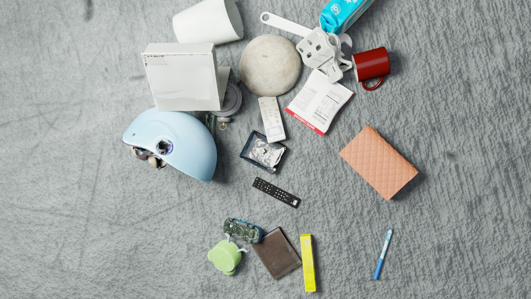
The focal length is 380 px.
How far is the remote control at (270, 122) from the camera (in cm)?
105.9
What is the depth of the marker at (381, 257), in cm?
101.1
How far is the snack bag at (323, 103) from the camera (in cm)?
103.4
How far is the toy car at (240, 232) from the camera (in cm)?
106.7
